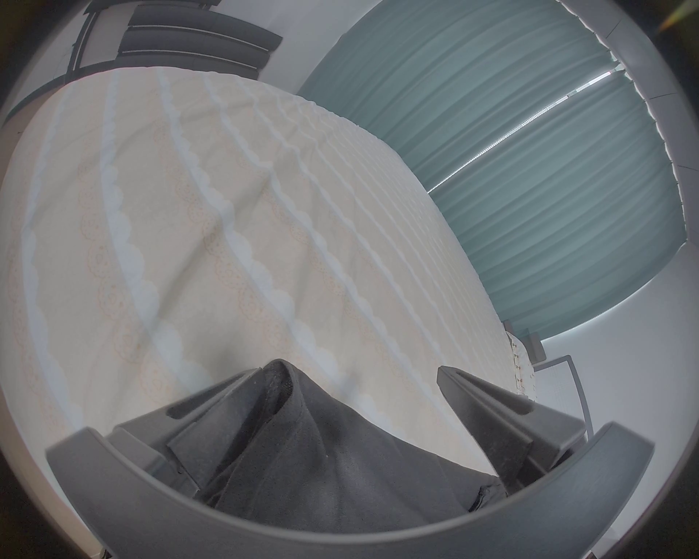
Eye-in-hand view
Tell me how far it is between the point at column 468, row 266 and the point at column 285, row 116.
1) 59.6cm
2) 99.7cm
2) 99.7cm
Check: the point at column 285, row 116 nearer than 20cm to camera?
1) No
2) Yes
1) No
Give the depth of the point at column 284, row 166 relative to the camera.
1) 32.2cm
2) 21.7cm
2) 21.7cm
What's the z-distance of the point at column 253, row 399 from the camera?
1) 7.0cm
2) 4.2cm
1) 7.0cm
